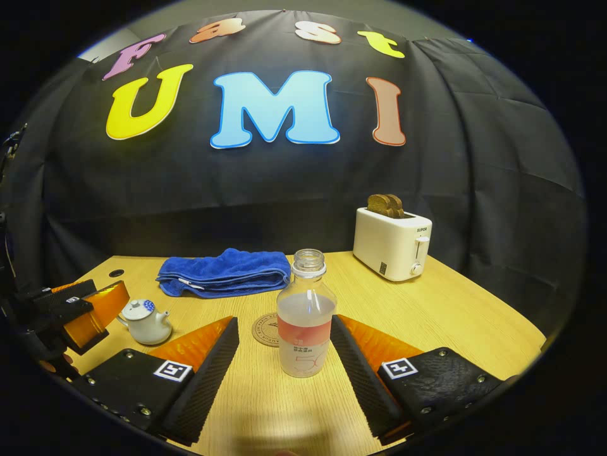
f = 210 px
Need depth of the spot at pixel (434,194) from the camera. 66.1 cm
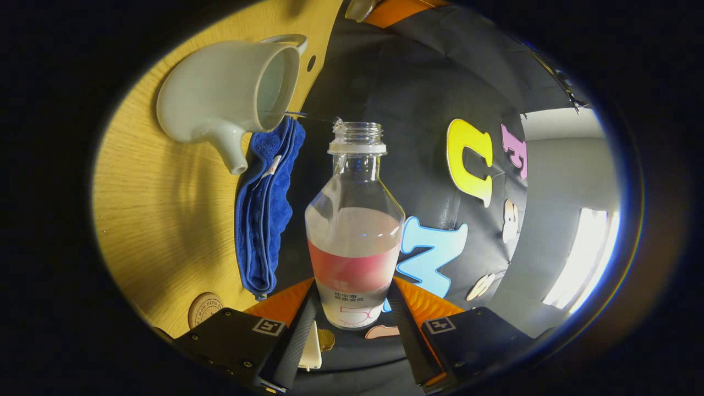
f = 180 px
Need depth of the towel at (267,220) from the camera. 22.7 cm
